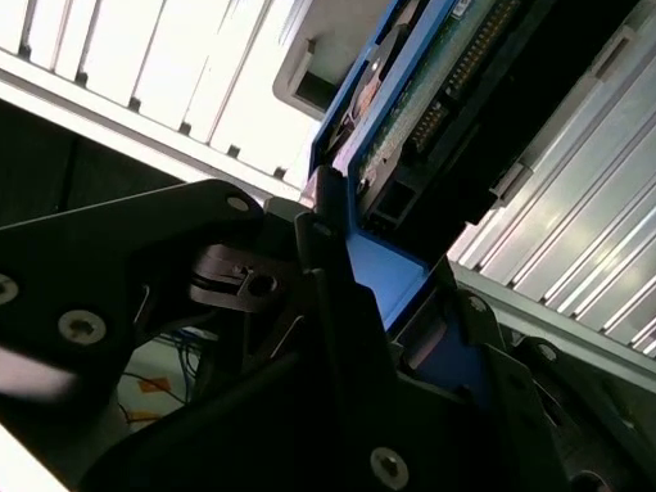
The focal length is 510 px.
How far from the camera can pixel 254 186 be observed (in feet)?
1.371

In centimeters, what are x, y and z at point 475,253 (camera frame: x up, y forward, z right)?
(-0.7, 45.3, 13.2)

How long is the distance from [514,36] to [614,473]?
9.5cm

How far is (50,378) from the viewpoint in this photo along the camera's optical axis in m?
0.065

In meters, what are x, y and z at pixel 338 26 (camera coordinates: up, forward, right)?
(0.149, 0.347, 0.007)

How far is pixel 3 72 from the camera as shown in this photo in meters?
0.375

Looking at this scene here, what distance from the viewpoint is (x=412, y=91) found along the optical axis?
141 millimetres

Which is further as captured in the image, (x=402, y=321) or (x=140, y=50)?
(x=140, y=50)

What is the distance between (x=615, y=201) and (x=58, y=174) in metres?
1.267

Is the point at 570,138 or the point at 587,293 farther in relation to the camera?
the point at 587,293

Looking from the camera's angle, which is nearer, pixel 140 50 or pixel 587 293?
pixel 140 50

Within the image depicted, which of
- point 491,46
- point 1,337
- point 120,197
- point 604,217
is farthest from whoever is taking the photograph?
point 120,197

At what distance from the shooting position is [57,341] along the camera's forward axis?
0.217 feet

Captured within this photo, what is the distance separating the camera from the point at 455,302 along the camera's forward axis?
12.5cm

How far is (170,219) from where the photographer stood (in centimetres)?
9.8

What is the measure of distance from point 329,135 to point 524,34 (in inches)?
5.33

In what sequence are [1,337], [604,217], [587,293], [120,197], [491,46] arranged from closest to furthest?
[1,337] < [491,46] < [604,217] < [587,293] < [120,197]

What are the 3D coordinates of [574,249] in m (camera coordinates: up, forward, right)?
(-0.004, 0.453, 0.222)

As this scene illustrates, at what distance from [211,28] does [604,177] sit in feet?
1.083

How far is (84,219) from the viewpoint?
0.287ft

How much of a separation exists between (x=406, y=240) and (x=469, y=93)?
41mm

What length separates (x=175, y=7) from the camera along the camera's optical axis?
13.75 inches
